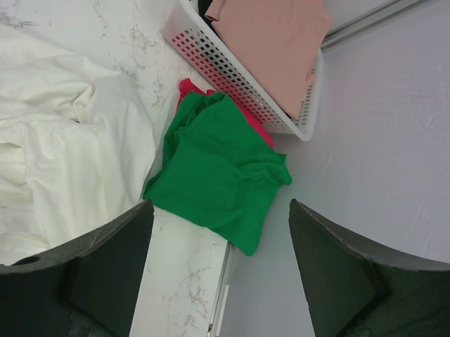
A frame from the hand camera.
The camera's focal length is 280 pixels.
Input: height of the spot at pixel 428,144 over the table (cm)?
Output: Its height is 28 centimetres.
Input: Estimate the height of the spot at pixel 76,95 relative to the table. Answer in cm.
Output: It's 0 centimetres up.
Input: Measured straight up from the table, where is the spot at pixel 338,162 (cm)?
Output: It's 15 centimetres up.
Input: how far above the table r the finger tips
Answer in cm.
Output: The tips are 24 centimetres up.
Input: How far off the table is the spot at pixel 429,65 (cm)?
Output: Its height is 29 centimetres.
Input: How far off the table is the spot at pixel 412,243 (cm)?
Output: It's 26 centimetres up.
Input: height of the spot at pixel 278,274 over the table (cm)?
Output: Its height is 6 centimetres.
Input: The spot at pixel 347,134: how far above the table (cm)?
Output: Its height is 16 centimetres.
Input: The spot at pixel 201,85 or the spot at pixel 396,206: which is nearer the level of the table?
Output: The spot at pixel 201,85 is lower.
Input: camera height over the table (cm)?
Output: The camera is at 35 centimetres.
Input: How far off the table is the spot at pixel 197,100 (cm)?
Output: Its height is 4 centimetres.
